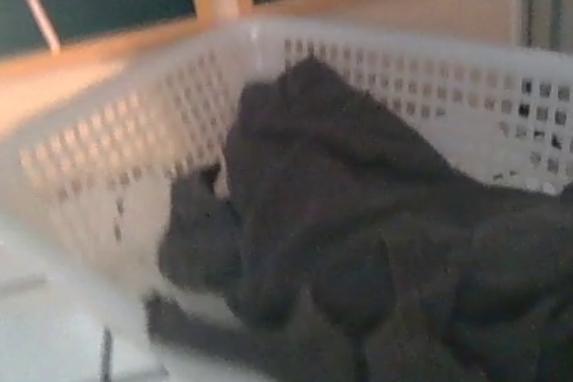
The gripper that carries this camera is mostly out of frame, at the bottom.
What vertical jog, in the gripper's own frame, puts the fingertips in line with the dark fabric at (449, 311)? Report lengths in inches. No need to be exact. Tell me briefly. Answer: The gripper should go 4in down.
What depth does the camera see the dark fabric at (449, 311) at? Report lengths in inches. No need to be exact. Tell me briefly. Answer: That's 10in.
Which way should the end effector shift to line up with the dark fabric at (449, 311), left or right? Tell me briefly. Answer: Right, I think.
